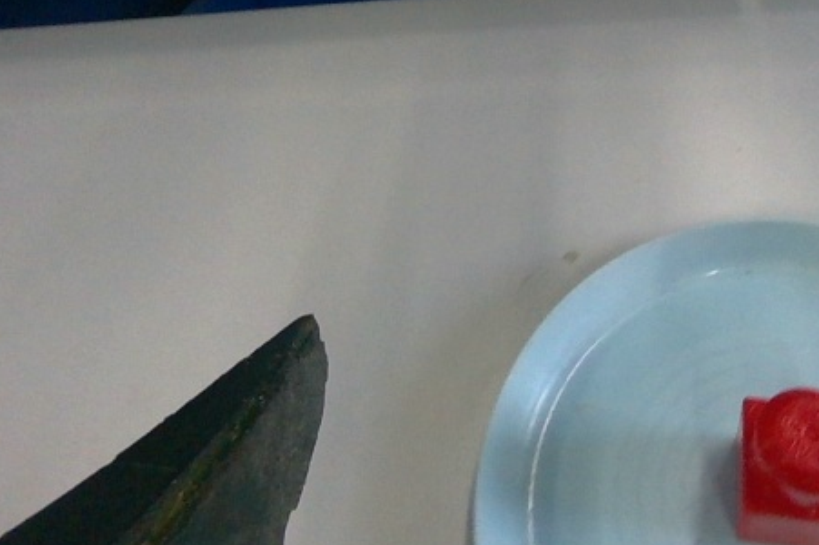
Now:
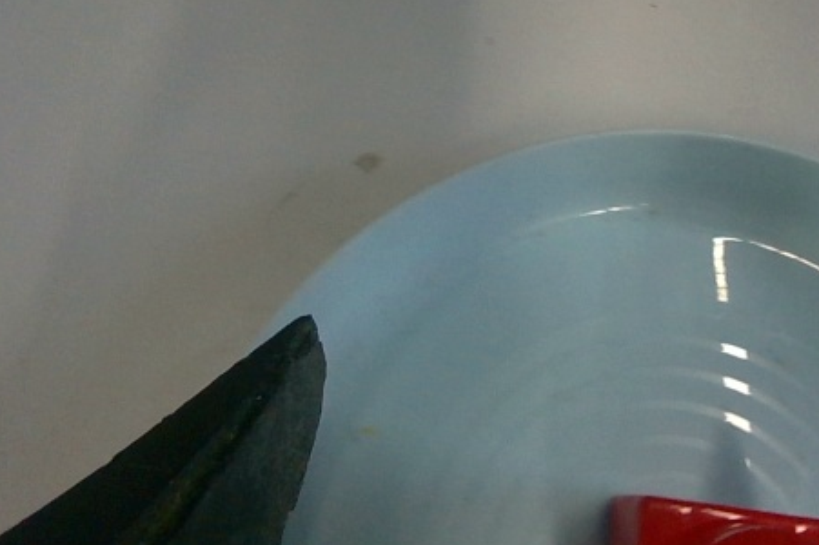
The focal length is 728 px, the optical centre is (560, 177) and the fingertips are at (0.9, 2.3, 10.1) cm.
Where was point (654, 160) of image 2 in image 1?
[743, 238]
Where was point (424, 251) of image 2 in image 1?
[609, 302]
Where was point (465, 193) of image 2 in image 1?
[632, 266]
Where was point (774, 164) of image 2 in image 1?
out of view
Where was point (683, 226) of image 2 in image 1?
[768, 277]
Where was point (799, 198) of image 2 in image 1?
out of view
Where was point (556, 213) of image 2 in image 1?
[687, 275]
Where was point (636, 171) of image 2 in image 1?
[733, 246]
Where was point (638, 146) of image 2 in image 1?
[731, 230]
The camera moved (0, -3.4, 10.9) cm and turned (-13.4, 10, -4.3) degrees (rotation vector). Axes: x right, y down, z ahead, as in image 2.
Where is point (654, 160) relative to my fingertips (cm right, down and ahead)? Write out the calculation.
Match in image 1: (743, 238)
Lens distortion: small
Without the rotation = (743, 238) rotated by (13.4, -10, 4.3) degrees = (614, 76)
Parallax in y = 76 - 160 = -84 px
Pixels from centre = 76 - 177 = -101 px
Depth = (focal length * move down - pixels from centre * move ahead) / parallax = (728 * (-3.4) - (-101) * 10.9) / (-84) = (-2475.2 - (-1100.9)) / (-84) = -1374.3 / (-84) = 16.4 cm
Right of the camera = (x - centre x) * depth / focal length = (654 - 560) * 16.4 / 728 = 2.1 cm
Down from the camera = (y - centre y) * depth / focal length = (160 - 177) * 16.4 / 728 = -0.4 cm
From the fingertips = (right, down, depth) - fingertips = (2.1, -0.4, 16.4) - (0.9, 2.3, 10.1) = (1.2, -2.7, 6.3) cm
If I closed now, would that point be between the fingertips? no
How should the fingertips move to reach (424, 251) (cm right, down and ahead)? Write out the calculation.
Match in image 1: (609, 302)
Lens distortion: small
Without the rotation = (609, 302) rotated by (13.4, -10, 4.3) degrees = (478, 129)
Parallax in y = 129 - 251 = -122 px
Pixels from centre = 129 - 177 = -48 px
Depth = (focal length * move down - pixels from centre * move ahead) / parallax = (728 * (-3.4) - (-48) * 10.9) / (-122) = (-2475.2 - (-523.2)) / (-122) = -1952 / (-122) = 16.0 cm
Right of the camera = (x - centre x) * depth / focal length = (424 - 560) * 16.0 / 728 = -3.0 cm
Down from the camera = (y - centre y) * depth / focal length = (251 - 177) * 16.0 / 728 = 1.6 cm
From the fingertips = (right, down, depth) - fingertips = (-3.0, 1.6, 16.0) - (0.9, 2.3, 10.1) = (-3.9, -0.7, 5.9) cm
If I closed now, would that point be between the fingertips? no
